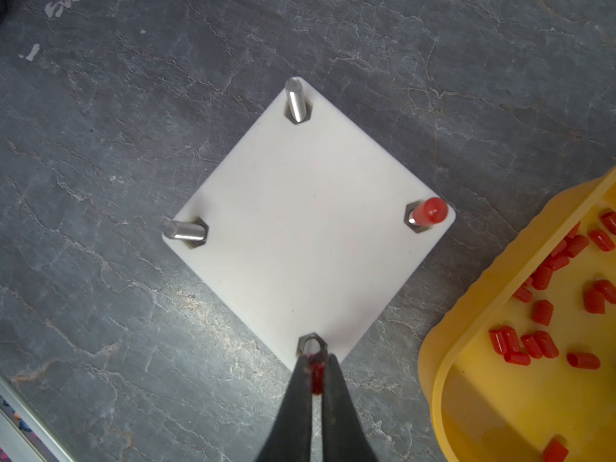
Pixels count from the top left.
Distance of the red sleeve seen at (430, 212) from the lens? [inches] Answer in JSON.
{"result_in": 4.2}

Tell me how far into the scene pixel (255, 282) sits, measured from the camera. [inches] Answer in JSON.
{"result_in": 5.1}

I'd like the distance from the camera to pixel (138, 154). [inches] Answer in JSON.
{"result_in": 10.1}

What distance is there between the red sleeve seen at (430, 212) and pixel (66, 263)? [inches] Answer in JSON.
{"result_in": 12.6}

need distance pixel (187, 358) to pixel (44, 264)
[inches] Answer in JSON.
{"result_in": 6.5}

What distance is pixel (187, 358) from the camera at? [inches] Answer in JSON.
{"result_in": 9.4}

What's the distance from my viewpoint to pixel (515, 69)? [inches] Answer in JSON.
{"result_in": 9.3}

